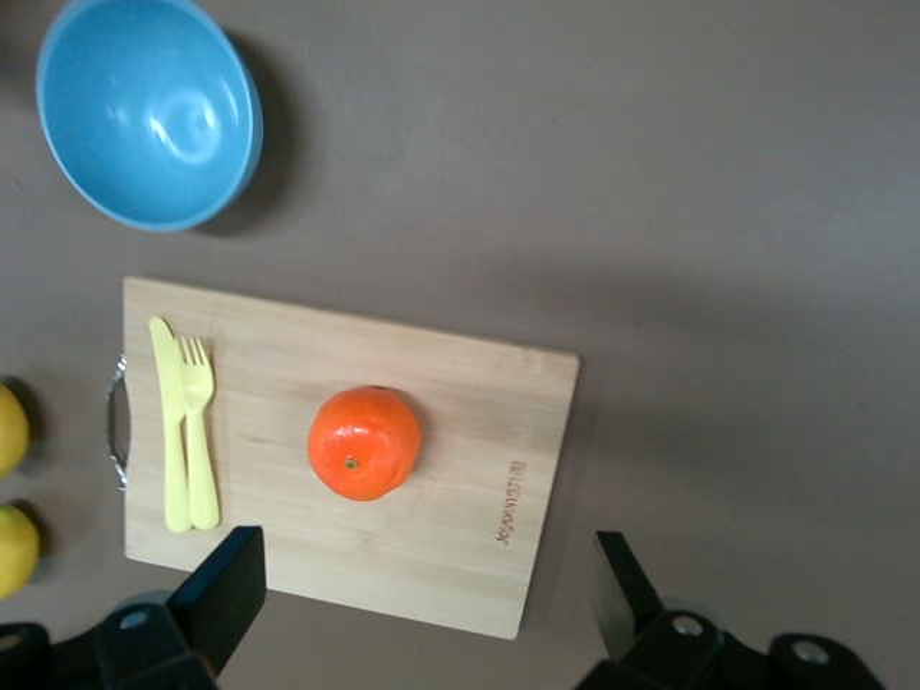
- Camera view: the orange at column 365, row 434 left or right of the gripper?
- Left.
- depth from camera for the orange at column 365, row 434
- 354mm.
